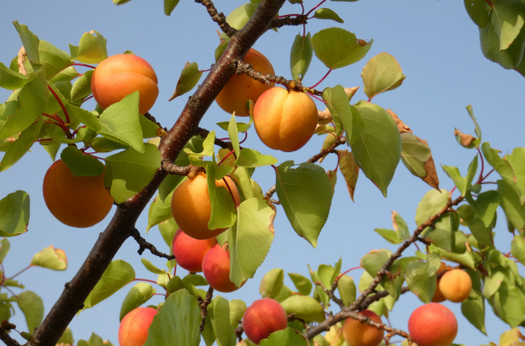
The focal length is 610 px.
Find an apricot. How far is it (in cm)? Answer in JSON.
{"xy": [75, 197], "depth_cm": 39.1}
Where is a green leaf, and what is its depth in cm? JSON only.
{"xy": [377, 145], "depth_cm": 41.2}
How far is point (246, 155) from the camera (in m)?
0.36
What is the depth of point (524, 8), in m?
0.50
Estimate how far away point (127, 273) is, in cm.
56.2
